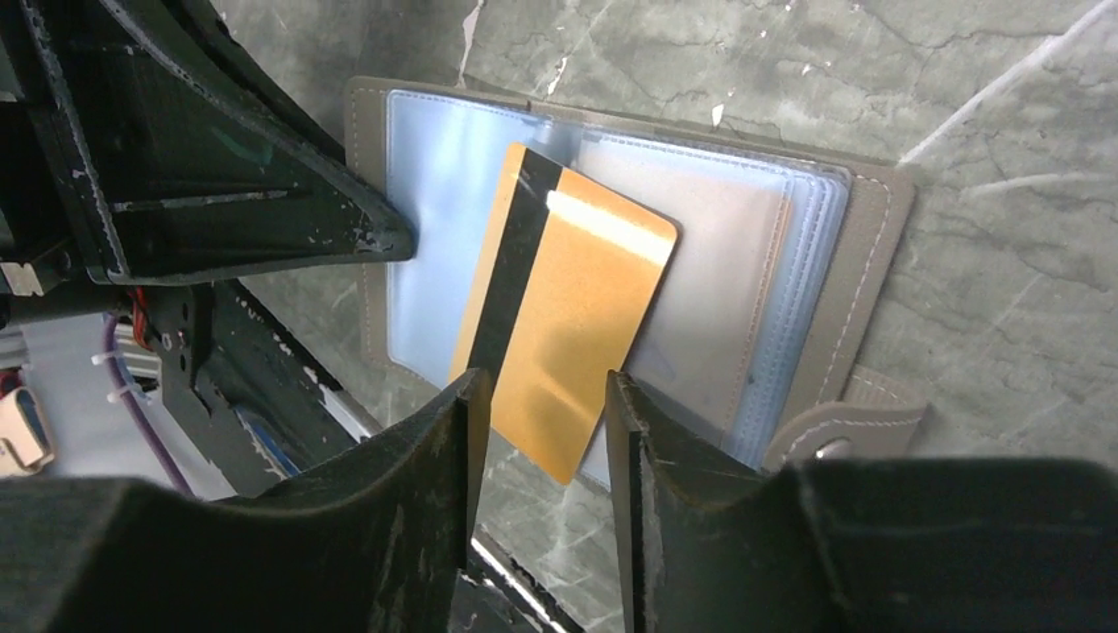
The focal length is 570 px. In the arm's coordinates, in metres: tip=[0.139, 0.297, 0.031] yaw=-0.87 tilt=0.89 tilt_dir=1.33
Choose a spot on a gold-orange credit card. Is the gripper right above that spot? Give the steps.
Gold-orange credit card: pixel (576, 247)
Going straight down, the gripper lands at: (586, 369)
Error right in the picture ~ -0.001 m
Error up in the picture ~ 0.035 m
Picture right, in the arm's axes = (cos(yaw), sin(yaw)) = (cos(-0.87), sin(-0.87)) = (0.645, -0.764)
Picture up, in the arm's axes = (-sin(yaw), cos(yaw)) = (0.764, 0.645)
Move = error right * picture right + error up * picture up = -0.001 * (0.645, -0.764) + 0.035 * (0.764, 0.645) = (0.026, 0.023) m
Target = tip + move = (0.139, 0.297) + (0.026, 0.023) = (0.165, 0.320) m
Distance to move = sqrt(0.026**2 + 0.023**2) = 0.035 m
Lined up (within 0.02 m)? 0.035 >= 0.02, so no
